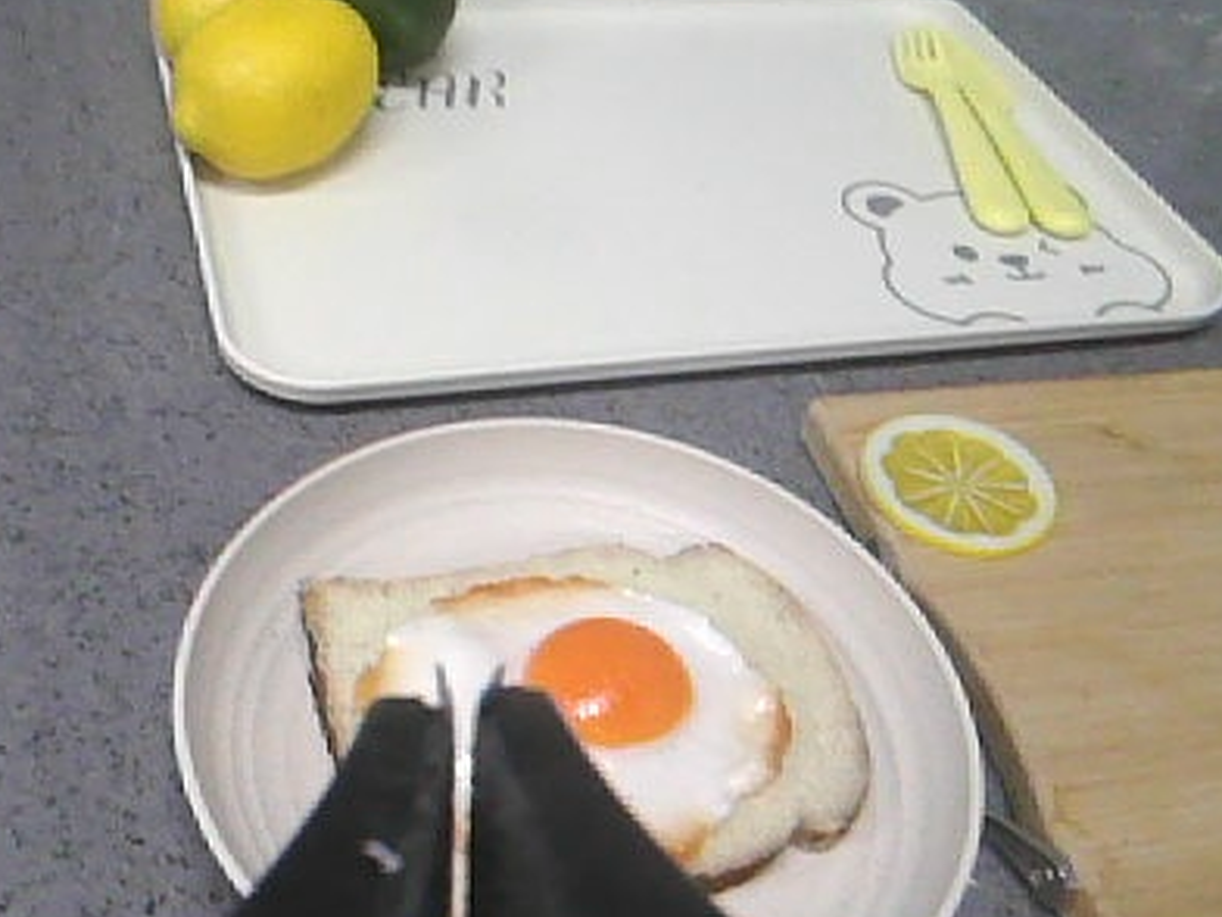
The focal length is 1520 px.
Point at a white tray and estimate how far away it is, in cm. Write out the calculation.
Pixel: (687, 176)
Endpoints: (192, 211), (1096, 135)
Size in the image = √((1096 - 192)² + (211 - 135)²) = 907 px
Real size ≈ 37.5 cm
Distance = focal length × real size / size in the image = 1520 × 37.5 / 907 = 62.8 cm
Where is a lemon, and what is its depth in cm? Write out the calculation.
Pixel: (958, 481)
Endpoints: (862, 452), (1054, 516)
Size in the image = √((1054 - 862)² + (516 - 452)²) = 202 px
Real size ≈ 6.1 cm
Distance = focal length × real size / size in the image = 1520 × 6.1 / 202 = 45.9 cm
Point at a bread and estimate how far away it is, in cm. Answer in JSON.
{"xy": [805, 809], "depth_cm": 37.1}
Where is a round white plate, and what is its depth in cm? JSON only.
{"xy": [472, 491], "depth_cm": 44.8}
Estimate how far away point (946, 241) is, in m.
0.597
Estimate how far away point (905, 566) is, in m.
0.443
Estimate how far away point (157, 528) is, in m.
0.437
